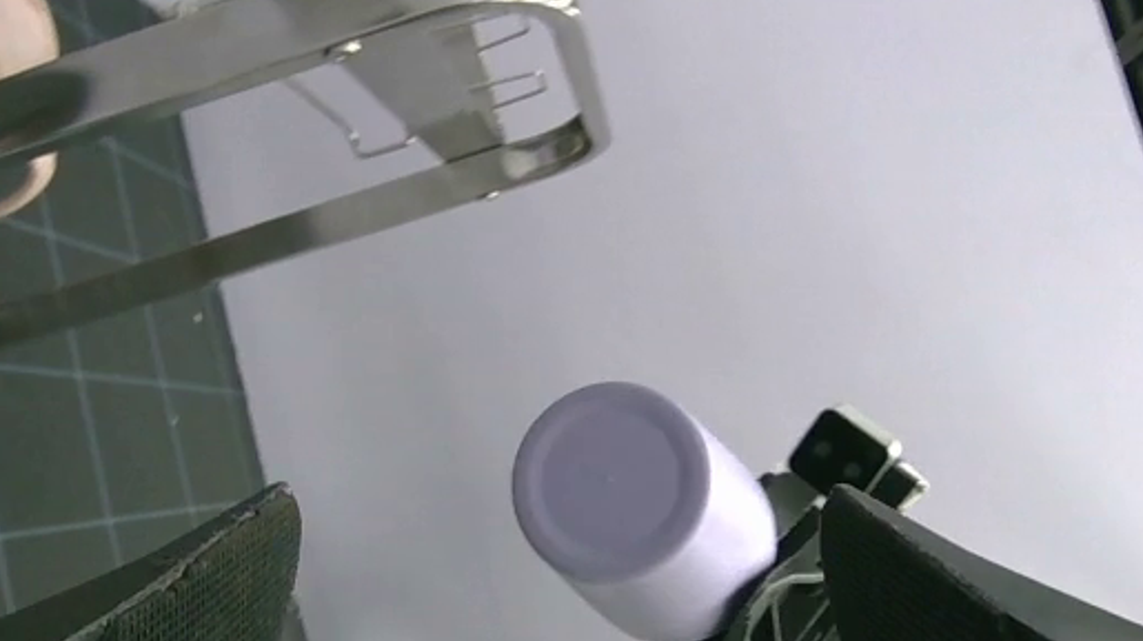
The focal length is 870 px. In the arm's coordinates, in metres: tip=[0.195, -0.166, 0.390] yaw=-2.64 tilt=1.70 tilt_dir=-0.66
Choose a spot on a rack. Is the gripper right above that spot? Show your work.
Rack: at (393, 9)
Spot straight below the gripper: left of the image
Offset right in the image ≈ -0.083 m, ignoring height (the point only appears right of the landing spot because of the viewpoint)
Offset up in the image ≈ 0.108 m
Image right, in the arm's axes = (cos(yaw), sin(yaw)) = (cos(-2.64), sin(-2.64)) = (-0.877, -0.481)
Image up, in the arm's axes = (-sin(yaw), cos(yaw)) = (0.481, -0.877)
Move = offset right × image right + offset up × image up = -0.083 × (-0.877, -0.481) + 0.108 × (0.481, -0.877) = (0.125, -0.055) m
New position = tip + move = (0.195, -0.166) + (0.125, -0.055) = (0.320, -0.221) m
Distance to move = √(0.125² + (-0.055)²) = 0.137 m
Lined up (within 0.02 m)? 0.137 ≥ 0.02, so no
